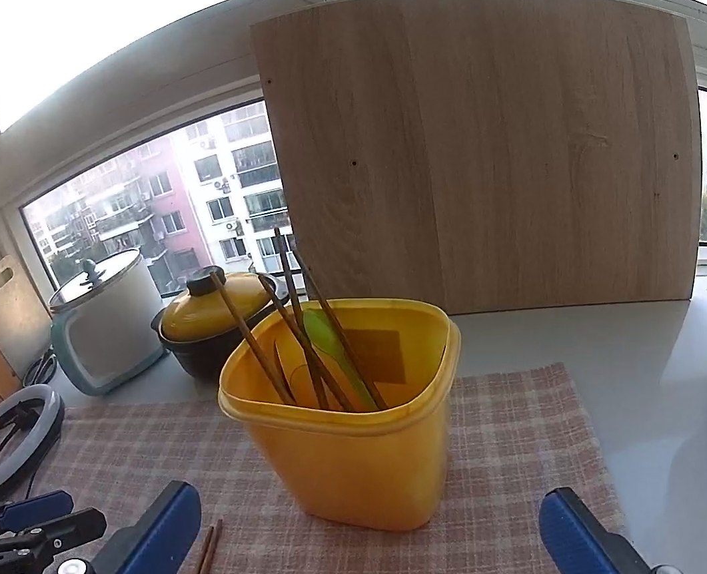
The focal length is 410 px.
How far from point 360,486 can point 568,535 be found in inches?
6.92

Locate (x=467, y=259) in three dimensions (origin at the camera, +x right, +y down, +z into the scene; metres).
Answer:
(0.137, -0.036, 0.487)

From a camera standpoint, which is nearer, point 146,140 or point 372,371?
point 372,371

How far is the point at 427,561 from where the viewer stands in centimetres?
23.8

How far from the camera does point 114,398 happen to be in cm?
50.0

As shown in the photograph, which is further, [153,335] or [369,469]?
[153,335]

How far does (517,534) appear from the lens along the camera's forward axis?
0.240m

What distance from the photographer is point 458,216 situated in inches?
18.46

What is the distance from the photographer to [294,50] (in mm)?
420

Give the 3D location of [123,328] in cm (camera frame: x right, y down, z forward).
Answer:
(-32.2, 4.5, 50.9)

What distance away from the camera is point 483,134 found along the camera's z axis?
429 millimetres

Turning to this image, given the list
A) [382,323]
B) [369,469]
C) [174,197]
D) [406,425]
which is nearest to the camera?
[406,425]

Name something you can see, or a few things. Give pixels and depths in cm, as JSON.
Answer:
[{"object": "large wooden board", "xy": [482, 168], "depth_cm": 44.5}, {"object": "yellow plastic utensil tub", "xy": [363, 436], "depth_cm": 19.2}]

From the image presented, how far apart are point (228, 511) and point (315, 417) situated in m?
0.189

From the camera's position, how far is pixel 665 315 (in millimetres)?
431

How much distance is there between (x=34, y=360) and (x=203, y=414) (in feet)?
1.748

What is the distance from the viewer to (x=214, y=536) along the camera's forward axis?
283 millimetres

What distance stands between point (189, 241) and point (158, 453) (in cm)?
38.8
